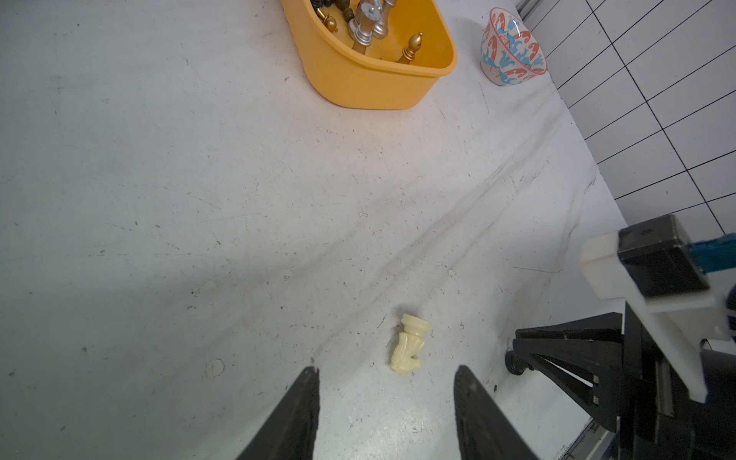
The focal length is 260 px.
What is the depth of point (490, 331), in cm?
25.6
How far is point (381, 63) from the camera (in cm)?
21.3
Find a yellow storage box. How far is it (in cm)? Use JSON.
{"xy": [370, 83], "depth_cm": 23.5}
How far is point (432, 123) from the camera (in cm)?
32.2
